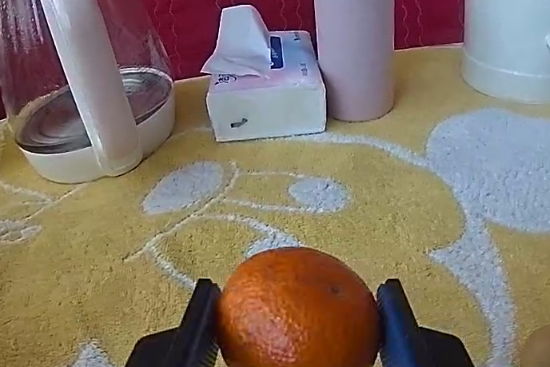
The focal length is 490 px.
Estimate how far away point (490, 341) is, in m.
0.206
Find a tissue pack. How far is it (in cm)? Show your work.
Position in the image: (280, 103)
Opposite edges: (208, 91), (321, 79)
Span in pixels = √((321 − 208)² + (91 − 79)²) = 114 px
Physical span ≈ 8.8 cm
Distance from the camera = focal length × physical span / span in pixels = 490 × 8.8 / 114 = 37.8 cm
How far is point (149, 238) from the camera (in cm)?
28.7
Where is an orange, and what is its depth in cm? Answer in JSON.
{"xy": [297, 323], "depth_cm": 10.0}
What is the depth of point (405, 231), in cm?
27.8
